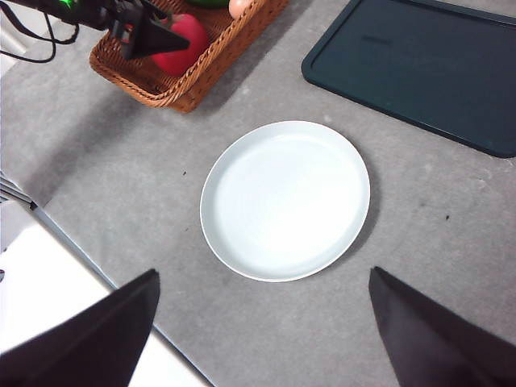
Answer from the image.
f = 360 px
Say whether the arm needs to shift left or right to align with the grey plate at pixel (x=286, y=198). right
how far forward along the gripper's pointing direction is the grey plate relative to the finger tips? 26.5 cm
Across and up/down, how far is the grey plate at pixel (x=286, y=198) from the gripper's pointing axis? right 2.4 cm; down 7.9 cm
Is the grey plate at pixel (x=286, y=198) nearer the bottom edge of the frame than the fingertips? no
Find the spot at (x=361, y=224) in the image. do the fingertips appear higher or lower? lower
